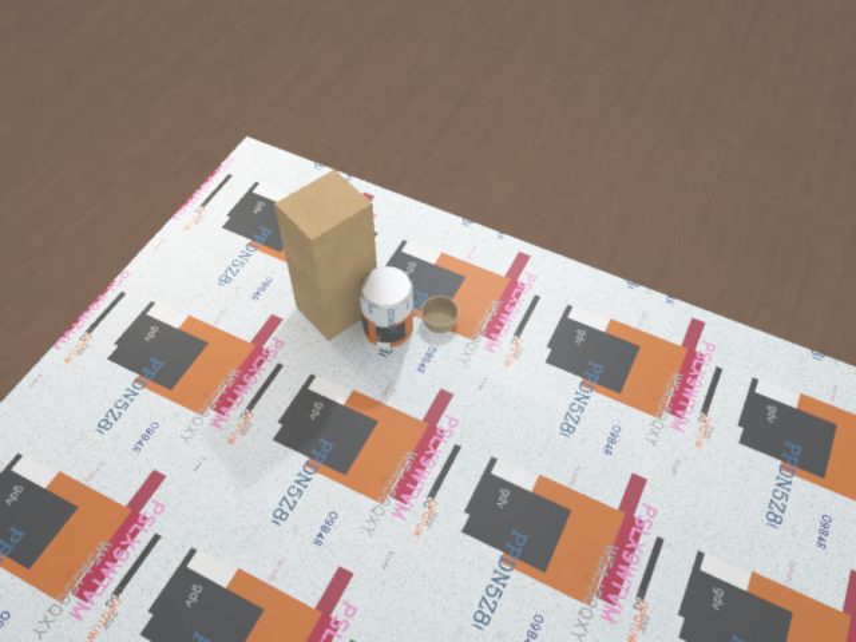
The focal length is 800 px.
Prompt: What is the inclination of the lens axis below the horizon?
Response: 55 degrees.

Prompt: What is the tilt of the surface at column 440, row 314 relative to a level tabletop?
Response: 1 degree.

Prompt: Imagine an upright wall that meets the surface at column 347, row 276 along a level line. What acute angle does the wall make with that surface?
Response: 0 degrees.

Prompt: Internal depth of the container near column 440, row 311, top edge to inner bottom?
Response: 2 cm.

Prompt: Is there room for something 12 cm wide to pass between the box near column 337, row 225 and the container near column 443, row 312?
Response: No.

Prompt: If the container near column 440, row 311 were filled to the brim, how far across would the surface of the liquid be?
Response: 5 cm.

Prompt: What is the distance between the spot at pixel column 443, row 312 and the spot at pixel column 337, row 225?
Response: 26 cm.

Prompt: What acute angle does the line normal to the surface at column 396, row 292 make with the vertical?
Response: 0 degrees.

